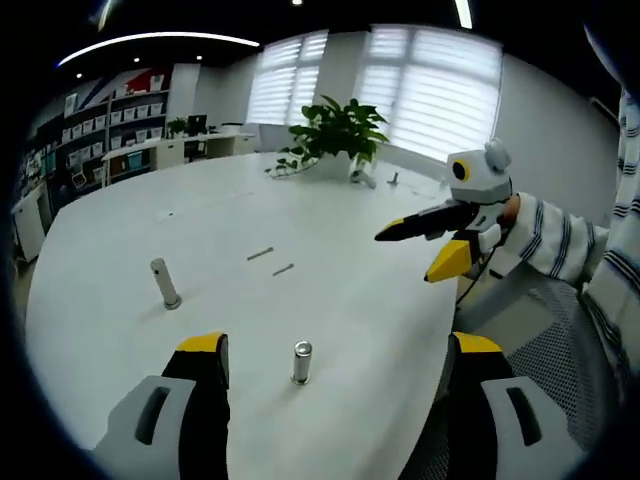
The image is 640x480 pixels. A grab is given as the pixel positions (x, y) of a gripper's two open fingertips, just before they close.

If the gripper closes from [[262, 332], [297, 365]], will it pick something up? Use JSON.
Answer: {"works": false, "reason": "finger_hits_object"}

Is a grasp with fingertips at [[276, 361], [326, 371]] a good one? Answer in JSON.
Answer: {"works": true}

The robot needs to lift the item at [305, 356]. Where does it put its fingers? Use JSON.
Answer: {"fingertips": [[289, 379], [313, 352]]}

